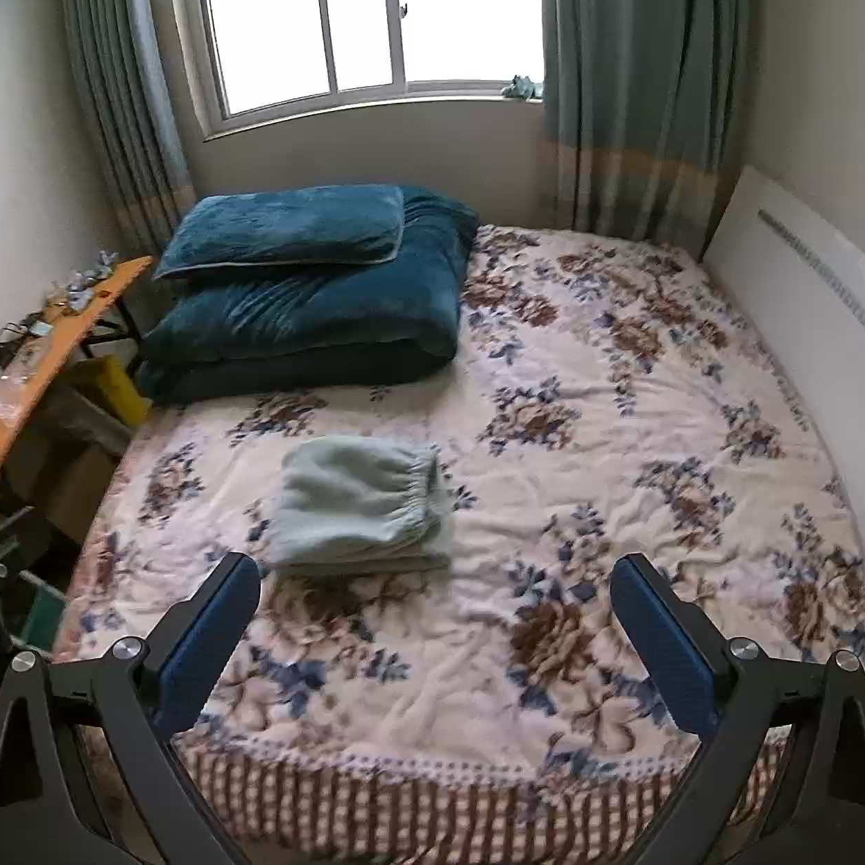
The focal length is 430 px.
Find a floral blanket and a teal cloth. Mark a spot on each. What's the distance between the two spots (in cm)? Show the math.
Floral blanket: at (472, 713), depth ≈ 57.8 cm
Teal cloth: at (361, 503), depth ≈ 74.1 cm
Gap across the image ≈ 37.4 cm
Depth gap = 74.1 − 57.8 = 16.3 cm
Straight-line distance = √(gap across the image² + depth gap²) = √(37.4² + 16.3²) = 40.8 cm
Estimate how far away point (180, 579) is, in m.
0.736
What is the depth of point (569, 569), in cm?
74.2
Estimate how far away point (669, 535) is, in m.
0.770
